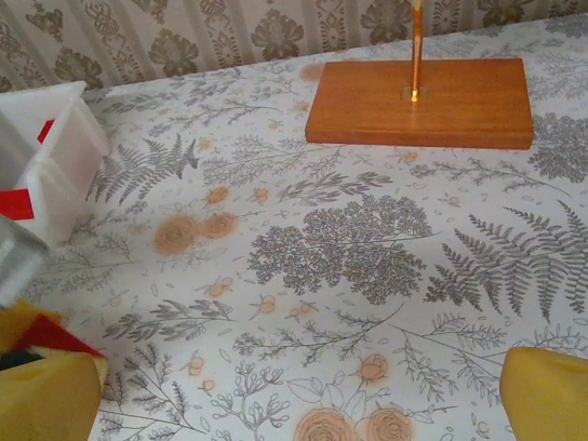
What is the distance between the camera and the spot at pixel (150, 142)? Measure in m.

0.488 metres

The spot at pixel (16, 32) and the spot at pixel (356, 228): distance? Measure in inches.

20.2 inches

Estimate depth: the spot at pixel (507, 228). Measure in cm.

33.8 centimetres

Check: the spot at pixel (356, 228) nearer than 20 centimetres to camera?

no

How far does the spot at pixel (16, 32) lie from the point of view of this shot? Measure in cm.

53.6 centimetres

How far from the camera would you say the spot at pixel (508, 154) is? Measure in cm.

38.4 centimetres

